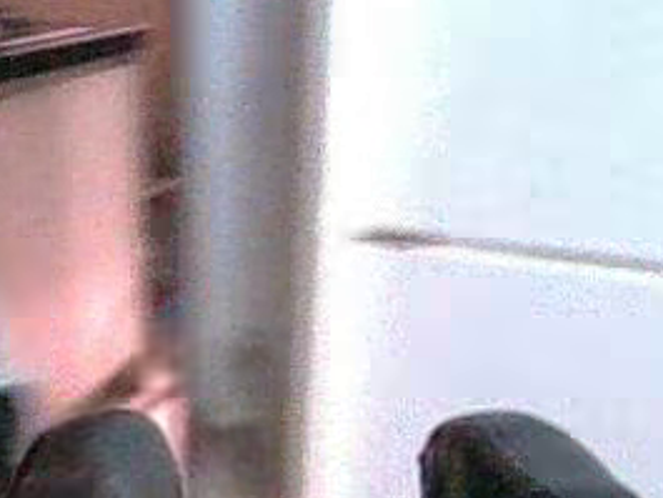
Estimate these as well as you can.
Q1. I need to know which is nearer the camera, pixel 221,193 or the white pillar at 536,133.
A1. Closer: the white pillar at 536,133

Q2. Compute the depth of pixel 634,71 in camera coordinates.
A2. Maybe 12.7 inches.

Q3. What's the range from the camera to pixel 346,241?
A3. It's roughly 14.2 inches from the lens.

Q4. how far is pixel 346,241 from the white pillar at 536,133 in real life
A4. Roughly 2.9 inches.

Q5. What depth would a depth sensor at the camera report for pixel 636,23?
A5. Roughly 12.6 inches.

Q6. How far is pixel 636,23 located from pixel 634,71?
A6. approx 0.5 inches

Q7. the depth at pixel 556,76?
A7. It's roughly 13.0 inches from the lens.

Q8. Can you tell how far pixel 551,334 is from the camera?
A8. Close to 13.8 inches.

